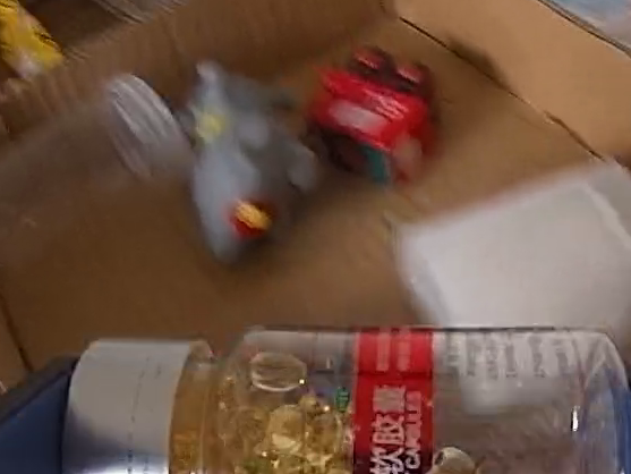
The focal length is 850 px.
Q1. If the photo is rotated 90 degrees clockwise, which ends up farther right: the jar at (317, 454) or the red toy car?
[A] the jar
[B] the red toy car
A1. B

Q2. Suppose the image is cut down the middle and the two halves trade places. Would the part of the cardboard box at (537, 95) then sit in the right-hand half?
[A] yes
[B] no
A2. B

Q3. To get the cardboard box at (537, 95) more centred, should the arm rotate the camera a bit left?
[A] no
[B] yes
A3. A

